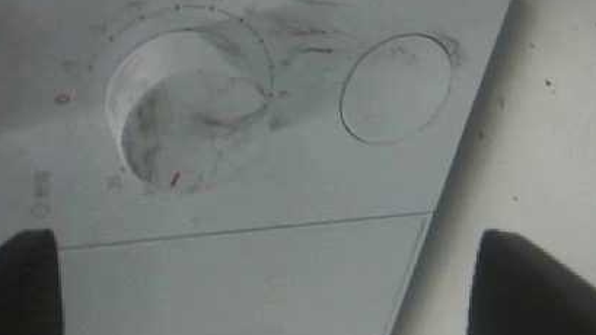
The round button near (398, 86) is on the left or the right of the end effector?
Right, that's it.
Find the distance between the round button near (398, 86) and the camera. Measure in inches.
8.2 inches.
